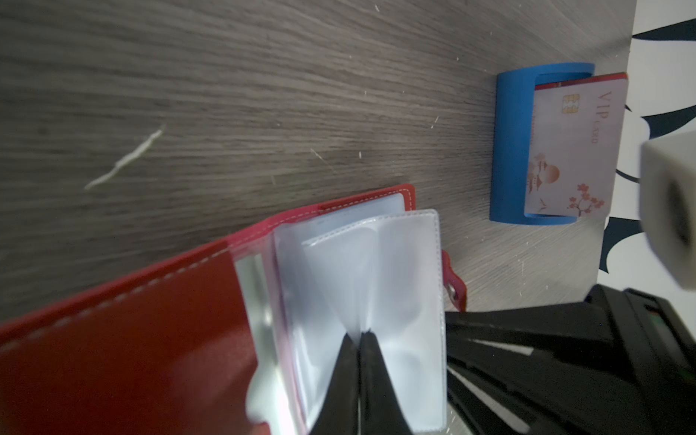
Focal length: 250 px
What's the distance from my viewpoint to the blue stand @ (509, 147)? Depth: 18.2 cm.
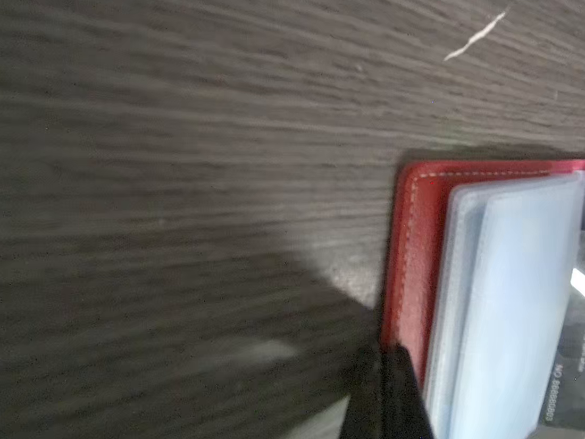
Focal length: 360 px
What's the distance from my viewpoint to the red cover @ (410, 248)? Depth: 8.5 cm.
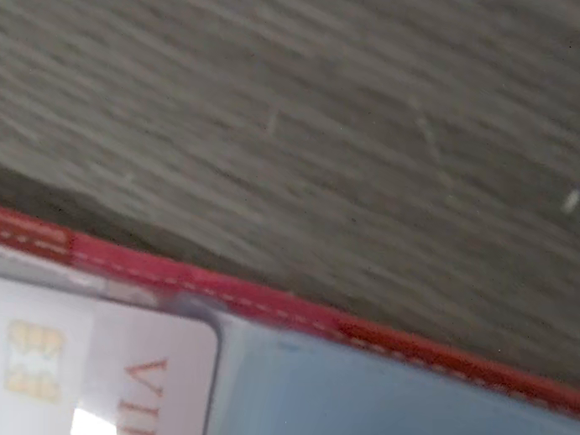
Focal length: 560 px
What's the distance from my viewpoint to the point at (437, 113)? Depth: 8.2 cm.
